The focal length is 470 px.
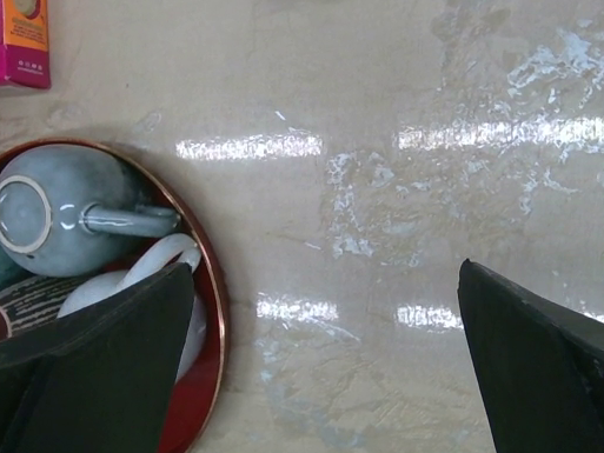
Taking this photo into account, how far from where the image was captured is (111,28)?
1.272 ft

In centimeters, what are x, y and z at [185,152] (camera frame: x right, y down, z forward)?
(-9.2, -5.9, 37.3)

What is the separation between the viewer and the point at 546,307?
0.328 ft

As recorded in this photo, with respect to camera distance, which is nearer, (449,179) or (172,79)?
(449,179)

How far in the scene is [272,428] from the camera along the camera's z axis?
371mm

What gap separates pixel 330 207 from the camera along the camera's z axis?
336 mm

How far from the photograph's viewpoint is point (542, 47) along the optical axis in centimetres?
27.7

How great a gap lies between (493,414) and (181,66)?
338 mm

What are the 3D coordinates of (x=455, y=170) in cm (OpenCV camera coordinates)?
(10.2, -3.8, 30.3)

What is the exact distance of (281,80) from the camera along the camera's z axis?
33.9 cm

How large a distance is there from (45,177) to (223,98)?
0.442ft

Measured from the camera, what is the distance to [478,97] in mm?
293

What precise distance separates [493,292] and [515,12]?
0.791 ft

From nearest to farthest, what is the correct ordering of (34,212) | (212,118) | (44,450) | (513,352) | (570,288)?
(44,450) < (513,352) < (570,288) < (34,212) < (212,118)

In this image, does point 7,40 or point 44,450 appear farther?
point 7,40

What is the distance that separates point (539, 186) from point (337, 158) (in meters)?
0.14

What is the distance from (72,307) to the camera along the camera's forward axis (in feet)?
1.04

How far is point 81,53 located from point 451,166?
322mm

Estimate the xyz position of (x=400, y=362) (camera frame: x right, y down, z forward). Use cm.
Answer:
(7.1, 9.7, 32.9)

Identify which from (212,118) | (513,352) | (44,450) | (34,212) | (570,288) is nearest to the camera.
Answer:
(44,450)

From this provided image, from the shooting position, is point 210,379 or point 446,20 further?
point 210,379

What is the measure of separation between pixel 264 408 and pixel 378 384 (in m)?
0.10

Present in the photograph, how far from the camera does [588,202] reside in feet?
0.91
